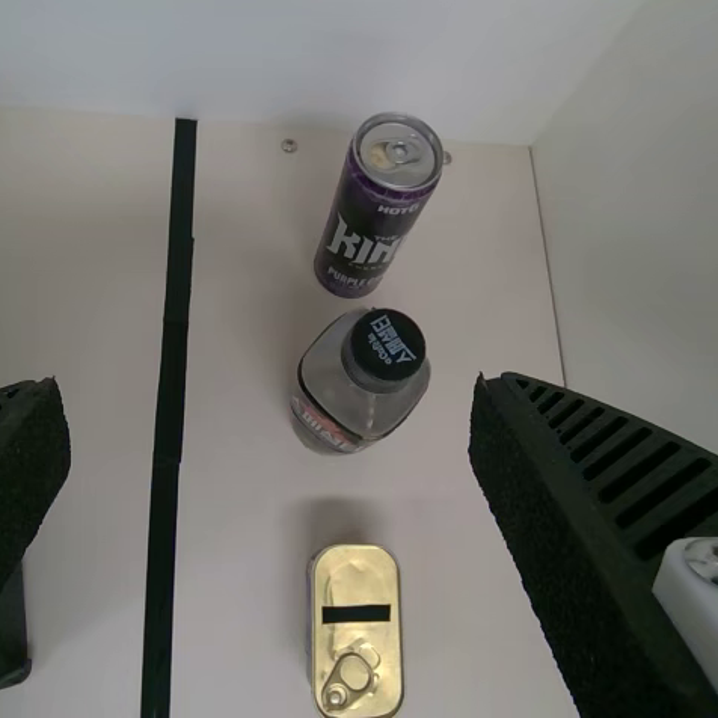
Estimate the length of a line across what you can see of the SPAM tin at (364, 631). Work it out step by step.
Real span: about 5.6 cm
Edge pixels: (309, 631), (401, 631)
Apparent span = 401 - 309 = 92 px
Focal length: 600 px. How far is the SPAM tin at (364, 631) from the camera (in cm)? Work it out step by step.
Distance from the camera = focal length * real span / apparent span = 600 * 5.6 / 92 = 36.5 cm
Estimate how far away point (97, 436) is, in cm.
41.6
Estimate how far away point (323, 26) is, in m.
0.420
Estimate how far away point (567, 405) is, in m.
0.098
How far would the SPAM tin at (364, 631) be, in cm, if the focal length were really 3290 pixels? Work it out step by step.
Distance from the camera = focal length * real span / apparent span = 3290 * 5.6 / 92 = 200.3 cm
